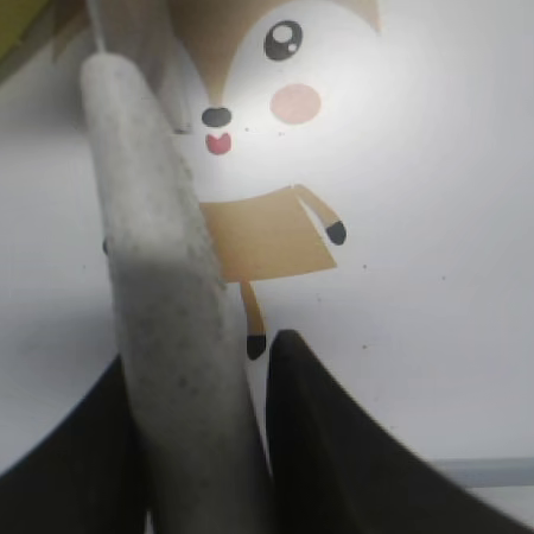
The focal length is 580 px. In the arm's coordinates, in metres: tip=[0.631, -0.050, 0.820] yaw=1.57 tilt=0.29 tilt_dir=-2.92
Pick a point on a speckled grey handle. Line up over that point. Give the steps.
Speckled grey handle: at (165, 318)
Going straight down, the gripper lands at: (215, 383)
Offset right in the image ~ -0.006 m
Offset up in the image ~ 0.022 m
Image right, in the arm's axes = (cos(yaw), sin(yaw)) = (cos(1.57), sin(1.57)) = (0.001, 1.000)
Image up, in the arm's axes = (-sin(yaw), cos(yaw)) = (-1.000, 0.001)
Move = offset right * image right + offset up * image up = -0.006 * (0.001, 1.000) + 0.022 * (-1.000, 0.001) = (-0.022, -0.006) m
Target = tip + move = (0.631, -0.050) + (-0.022, -0.006) = (0.609, -0.056) m
Distance to move = sqrt((-0.022)**2 + (-0.006)**2) = 0.023 m
Lined up before moving (within 0.02 m)? 0.023 >= 0.02, so no
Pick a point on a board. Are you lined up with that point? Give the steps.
Board: at (503, 296)
Going straight down, the gripper lands at: (215, 383)
Offset right in the image ~ 0.077 m
Offset up in the image ~ 0.011 m
Image right, in the arm's axes = (cos(yaw), sin(yaw)) = (cos(1.57), sin(1.57)) = (0.001, 1.000)
Image up, in the arm's axes = (-sin(yaw), cos(yaw)) = (-1.000, 0.001)
Move = offset right * image right + offset up * image up = 0.077 * (0.001, 1.000) + 0.011 * (-1.000, 0.001) = (-0.011, 0.077) m
Target = tip + move = (0.631, -0.050) + (-0.011, 0.077) = (0.620, 0.027) m
Distance to move = sqrt((-0.011)**2 + 0.077**2) = 0.078 m
Lined up (within 0.02 m)? 0.078 >= 0.02, so no
